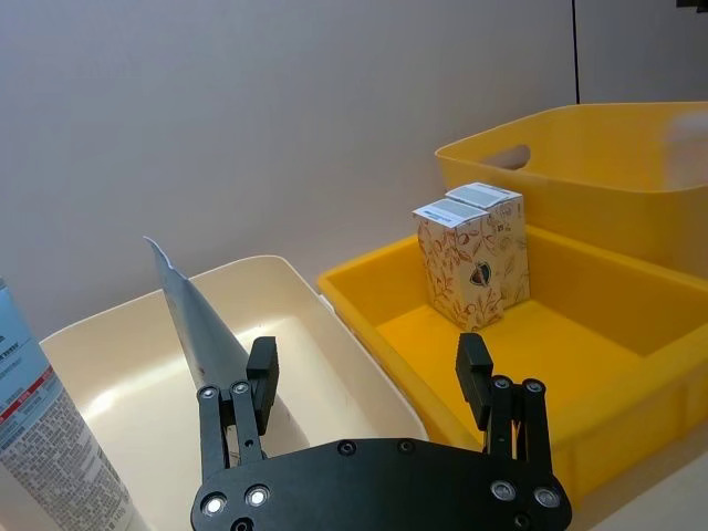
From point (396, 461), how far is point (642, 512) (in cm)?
17.3

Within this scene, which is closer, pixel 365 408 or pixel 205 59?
pixel 365 408

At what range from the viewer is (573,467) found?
0.199 m

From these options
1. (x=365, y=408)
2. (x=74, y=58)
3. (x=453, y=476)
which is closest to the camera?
(x=453, y=476)

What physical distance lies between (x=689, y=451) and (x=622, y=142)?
0.365m

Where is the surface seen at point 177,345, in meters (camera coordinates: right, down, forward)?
(-0.183, 0.082, 0.453)

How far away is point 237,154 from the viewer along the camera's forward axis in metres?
0.435

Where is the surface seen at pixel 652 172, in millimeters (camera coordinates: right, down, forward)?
(320, -102, 460)

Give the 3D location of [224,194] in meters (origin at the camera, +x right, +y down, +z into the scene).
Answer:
(-0.131, -0.075, 0.442)

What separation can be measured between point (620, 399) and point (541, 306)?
0.192 m

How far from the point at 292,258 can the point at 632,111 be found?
1.307ft

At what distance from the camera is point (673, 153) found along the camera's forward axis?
433 mm

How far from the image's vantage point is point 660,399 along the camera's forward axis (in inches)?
7.69

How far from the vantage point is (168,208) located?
0.427 m

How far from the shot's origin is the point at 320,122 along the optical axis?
0.455m

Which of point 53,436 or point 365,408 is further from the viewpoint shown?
point 365,408

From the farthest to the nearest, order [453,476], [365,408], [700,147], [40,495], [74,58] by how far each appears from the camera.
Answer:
[700,147]
[74,58]
[365,408]
[40,495]
[453,476]

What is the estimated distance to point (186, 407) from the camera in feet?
1.263

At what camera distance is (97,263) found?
0.420 meters

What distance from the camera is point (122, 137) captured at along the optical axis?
395 mm

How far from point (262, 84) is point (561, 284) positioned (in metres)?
0.328

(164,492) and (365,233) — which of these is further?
(365,233)

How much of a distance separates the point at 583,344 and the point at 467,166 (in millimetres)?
196
